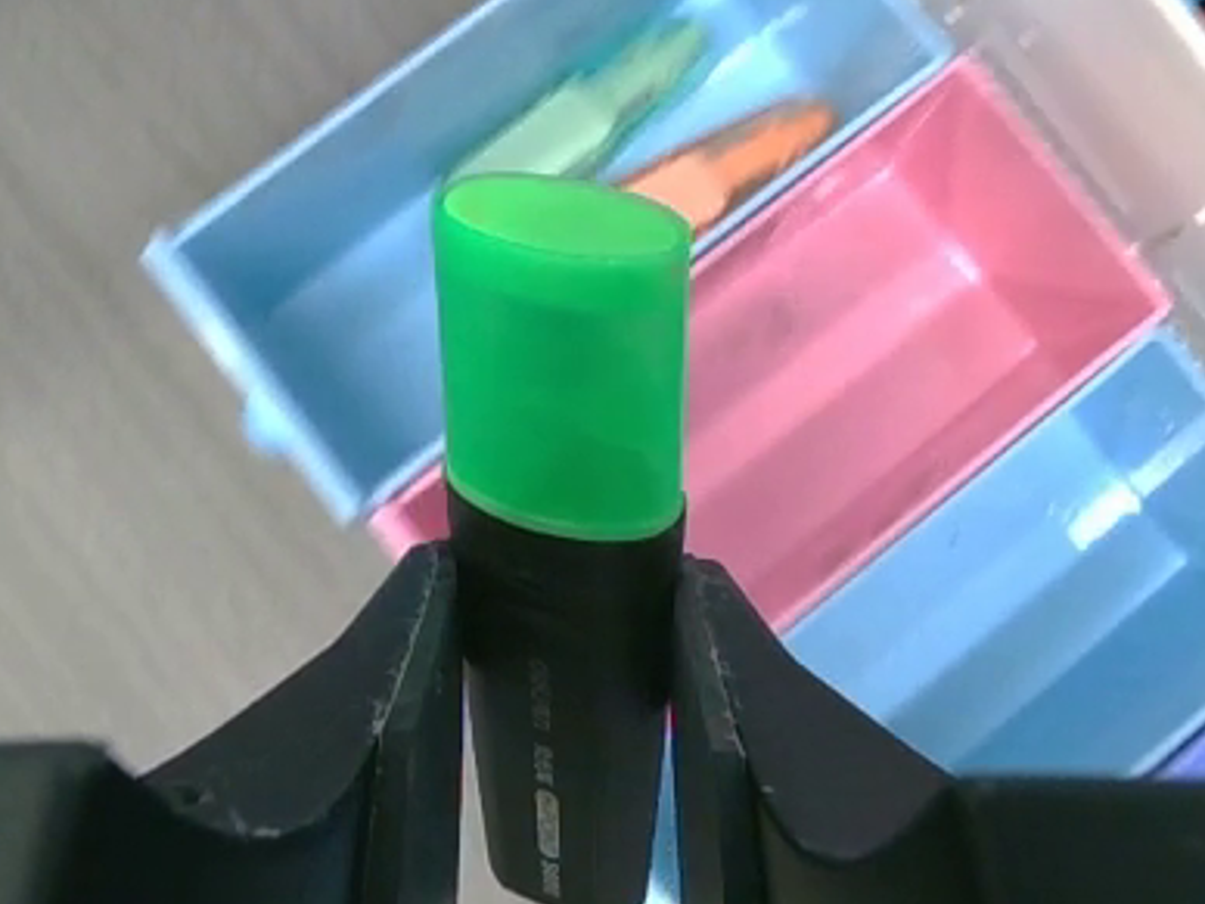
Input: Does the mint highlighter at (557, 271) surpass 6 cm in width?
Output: no
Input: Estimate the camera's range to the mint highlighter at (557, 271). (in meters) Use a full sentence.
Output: Along the camera's viewing axis, the mint highlighter at (557, 271) is 0.108 m out.
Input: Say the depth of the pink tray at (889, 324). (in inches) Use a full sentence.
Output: The pink tray at (889, 324) has a depth from the camera of 13.2 in.
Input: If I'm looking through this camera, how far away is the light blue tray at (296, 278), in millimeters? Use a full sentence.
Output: The light blue tray at (296, 278) appears at a camera distance of 321 mm.
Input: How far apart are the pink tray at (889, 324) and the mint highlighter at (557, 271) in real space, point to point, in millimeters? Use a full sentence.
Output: The Euclidean distance from the pink tray at (889, 324) to the mint highlighter at (557, 271) measures 243 mm.
